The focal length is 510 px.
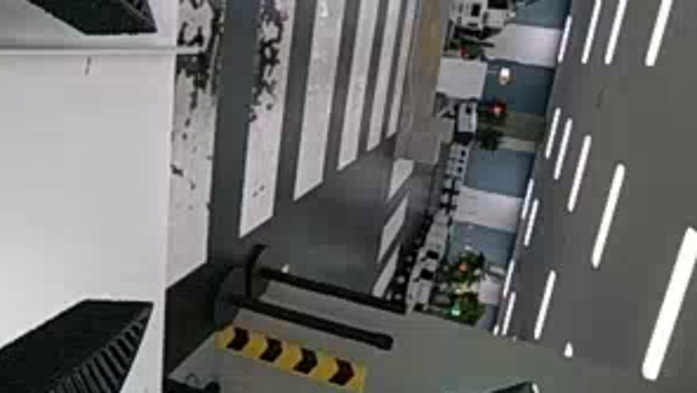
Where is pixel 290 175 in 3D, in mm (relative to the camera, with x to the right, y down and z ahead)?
(-363, -136, 3207)

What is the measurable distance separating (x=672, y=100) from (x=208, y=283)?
448.7 cm

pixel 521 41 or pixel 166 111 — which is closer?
pixel 166 111

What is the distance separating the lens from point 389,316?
3.160 meters

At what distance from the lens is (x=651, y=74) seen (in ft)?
18.001

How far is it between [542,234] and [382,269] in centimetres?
420.6

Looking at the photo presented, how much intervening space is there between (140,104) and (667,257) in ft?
15.029

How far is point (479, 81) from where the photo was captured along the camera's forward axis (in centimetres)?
859.9

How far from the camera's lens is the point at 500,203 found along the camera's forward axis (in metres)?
14.058

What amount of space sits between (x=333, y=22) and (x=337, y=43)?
0.219 meters

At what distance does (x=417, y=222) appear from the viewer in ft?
38.511

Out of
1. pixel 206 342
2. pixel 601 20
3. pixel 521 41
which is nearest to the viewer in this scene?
pixel 206 342

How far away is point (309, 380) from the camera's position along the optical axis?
260.5cm

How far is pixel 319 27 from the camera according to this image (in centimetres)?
307.2

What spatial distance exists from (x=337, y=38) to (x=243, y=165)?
1.396 m

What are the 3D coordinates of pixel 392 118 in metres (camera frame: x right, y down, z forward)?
(0.511, -0.922, 6.002)

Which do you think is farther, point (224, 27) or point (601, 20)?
point (601, 20)

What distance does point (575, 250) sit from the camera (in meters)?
7.444

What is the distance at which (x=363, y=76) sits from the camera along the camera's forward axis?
14.192 ft

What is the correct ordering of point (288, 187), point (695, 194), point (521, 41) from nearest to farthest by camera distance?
point (288, 187), point (695, 194), point (521, 41)

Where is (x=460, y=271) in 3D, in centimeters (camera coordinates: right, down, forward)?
(229.8, 154.2, 1068.1)

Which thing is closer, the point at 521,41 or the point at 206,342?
the point at 206,342

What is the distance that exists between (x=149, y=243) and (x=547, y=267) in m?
9.334
